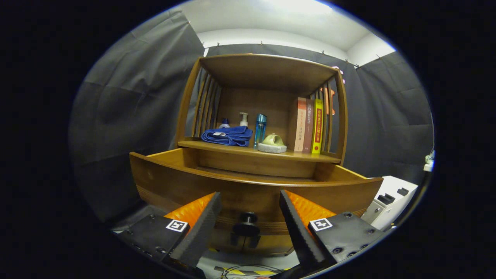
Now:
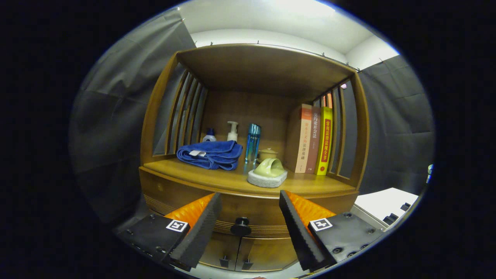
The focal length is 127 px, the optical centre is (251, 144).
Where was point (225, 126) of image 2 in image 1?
[237, 116]
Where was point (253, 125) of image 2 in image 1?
[260, 115]
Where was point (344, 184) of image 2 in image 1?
[332, 157]
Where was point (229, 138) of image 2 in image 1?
[241, 125]
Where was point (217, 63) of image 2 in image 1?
[231, 67]
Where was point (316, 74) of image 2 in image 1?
[308, 73]
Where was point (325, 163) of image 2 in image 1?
[318, 144]
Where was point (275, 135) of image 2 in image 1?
[278, 122]
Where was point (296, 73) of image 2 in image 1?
[292, 74]
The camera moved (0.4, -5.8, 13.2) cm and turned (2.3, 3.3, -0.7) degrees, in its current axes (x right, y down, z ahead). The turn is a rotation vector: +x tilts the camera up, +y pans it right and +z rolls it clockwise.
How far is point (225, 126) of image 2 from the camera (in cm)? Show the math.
In image 1: (237, 116)
Lens distortion: too large to triangulate
Depth ≈ 59.9 cm
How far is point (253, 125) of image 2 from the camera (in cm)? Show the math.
In image 1: (260, 115)
Lens distortion: too large to triangulate
Depth ≈ 52.9 cm
